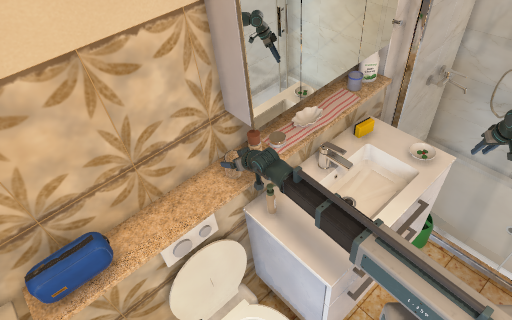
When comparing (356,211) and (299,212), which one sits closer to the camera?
(356,211)

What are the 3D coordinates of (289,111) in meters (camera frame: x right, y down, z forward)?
(0.147, -0.213, 1.493)

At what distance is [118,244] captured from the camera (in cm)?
109.7

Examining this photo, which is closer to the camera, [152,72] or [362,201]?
[152,72]

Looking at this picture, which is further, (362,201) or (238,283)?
(238,283)

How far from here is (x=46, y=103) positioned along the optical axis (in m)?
0.809

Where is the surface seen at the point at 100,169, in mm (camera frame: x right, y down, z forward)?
(-457, 28, 998)

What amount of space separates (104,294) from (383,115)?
1.579m

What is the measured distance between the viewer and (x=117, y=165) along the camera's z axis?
40.60 inches

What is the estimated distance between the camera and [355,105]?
149.1 cm

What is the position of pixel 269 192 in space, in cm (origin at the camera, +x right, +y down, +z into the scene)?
(4.8, 11.5, 119.9)

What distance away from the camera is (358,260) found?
74.7cm

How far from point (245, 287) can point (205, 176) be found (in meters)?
0.643

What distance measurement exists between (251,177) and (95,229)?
548 mm

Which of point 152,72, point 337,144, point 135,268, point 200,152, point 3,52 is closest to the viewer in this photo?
point 3,52

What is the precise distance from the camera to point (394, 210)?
4.069ft

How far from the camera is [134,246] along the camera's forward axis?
108.6 cm

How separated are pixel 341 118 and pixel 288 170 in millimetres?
667

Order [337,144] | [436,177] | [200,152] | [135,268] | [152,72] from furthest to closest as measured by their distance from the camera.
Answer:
[337,144] → [436,177] → [200,152] → [135,268] → [152,72]

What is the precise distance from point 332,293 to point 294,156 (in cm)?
53.4

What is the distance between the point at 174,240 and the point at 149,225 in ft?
0.351

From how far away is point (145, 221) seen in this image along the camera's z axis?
3.777ft

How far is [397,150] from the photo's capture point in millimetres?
1450
